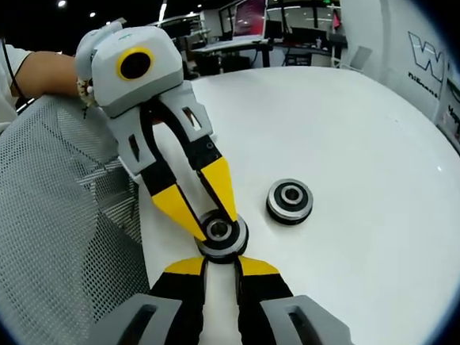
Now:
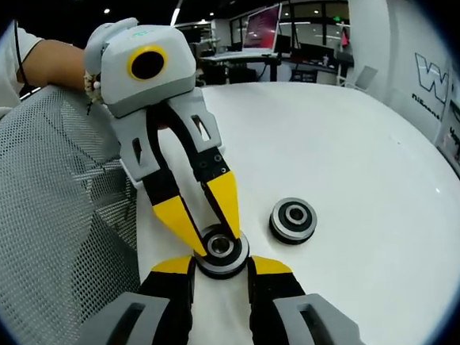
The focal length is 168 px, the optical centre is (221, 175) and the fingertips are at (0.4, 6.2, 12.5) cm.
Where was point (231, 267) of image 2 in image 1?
[230, 250]
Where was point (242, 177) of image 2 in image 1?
[237, 162]
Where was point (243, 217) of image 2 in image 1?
[238, 201]
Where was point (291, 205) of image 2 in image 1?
[287, 185]
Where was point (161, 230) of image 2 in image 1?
[162, 219]
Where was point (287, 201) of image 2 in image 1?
[282, 182]
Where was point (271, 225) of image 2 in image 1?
[267, 206]
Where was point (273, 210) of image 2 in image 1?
[269, 192]
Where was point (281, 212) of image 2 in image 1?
[277, 193]
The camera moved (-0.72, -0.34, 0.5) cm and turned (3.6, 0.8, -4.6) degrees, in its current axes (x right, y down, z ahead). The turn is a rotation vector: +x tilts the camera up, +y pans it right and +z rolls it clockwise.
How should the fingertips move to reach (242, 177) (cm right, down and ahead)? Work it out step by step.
Same point in image 1: (237, 162)
Lens distortion: small
With the camera's turn undone = (237, 162) rotated by (-3.6, -0.8, 4.6) degrees = (235, 174)
Parallax in x = 235 - 242 = -7 px, too small to triangulate
Estimated depth ~ 19.5 cm
Right of the camera = (x - centre x) * depth / focal length = (242 - 221) * 19.5 / 168 = 2.4 cm
Down from the camera = (y - centre y) * depth / focal length = (177 - 175) * 19.5 / 168 = 0.2 cm
From the fingertips = (right, down, depth) - fingertips = (2.4, 0.2, 19.5) - (0.4, 6.2, 12.5) = (2.0, -6.0, 7.0) cm
Would the fingertips close on that exact spot? no
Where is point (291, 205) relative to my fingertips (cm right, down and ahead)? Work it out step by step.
Same point in image 1: (287, 185)
Lens distortion: small
With the camera's turn undone = (287, 185) rotated by (-3.6, -0.8, 4.6) degrees = (283, 201)
Parallax in x = 283 - 291 = -8 px, too small to triangulate
Estimated depth ~ 14.0 cm
Right of the camera ~ 6.3 cm
Down from the camera ~ 2.7 cm
From the fingertips = (right, down, depth) - fingertips = (6.3, 2.7, 14.0) - (0.4, 6.2, 12.5) = (5.9, -3.5, 1.5) cm
Would the fingertips close on that exact spot? no
